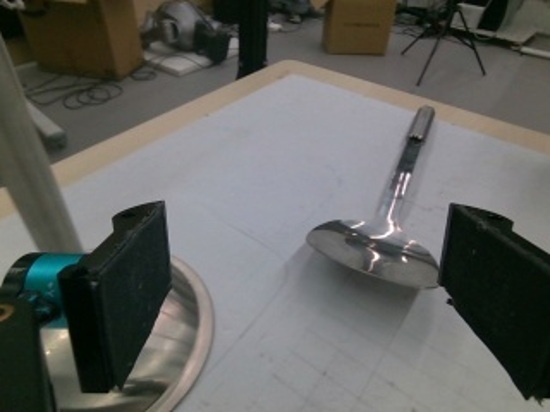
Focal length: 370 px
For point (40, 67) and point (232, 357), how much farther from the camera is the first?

~6.1 ft

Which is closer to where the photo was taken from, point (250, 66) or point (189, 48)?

point (250, 66)

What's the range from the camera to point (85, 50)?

~6.4 ft

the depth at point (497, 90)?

~7.3 ft

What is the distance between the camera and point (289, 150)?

~1.4 ft

